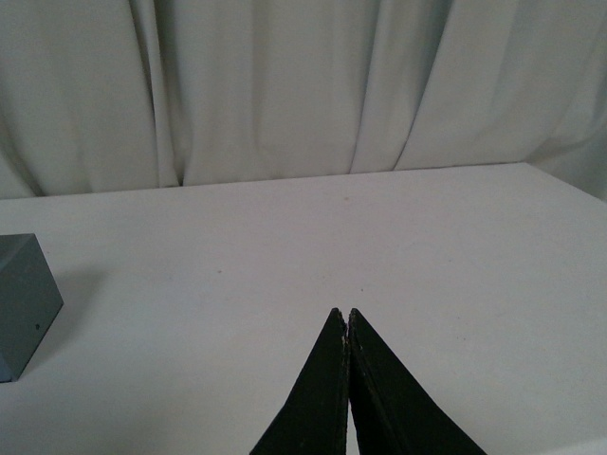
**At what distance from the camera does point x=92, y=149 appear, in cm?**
Approximately 55.7 centimetres

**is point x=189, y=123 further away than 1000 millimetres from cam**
No

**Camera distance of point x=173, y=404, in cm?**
Approximately 27.8 centimetres

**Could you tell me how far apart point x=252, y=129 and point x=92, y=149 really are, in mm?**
Approximately 239 millimetres

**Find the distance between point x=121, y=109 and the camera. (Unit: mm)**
Approximately 523 millimetres

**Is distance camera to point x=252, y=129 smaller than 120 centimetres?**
Yes

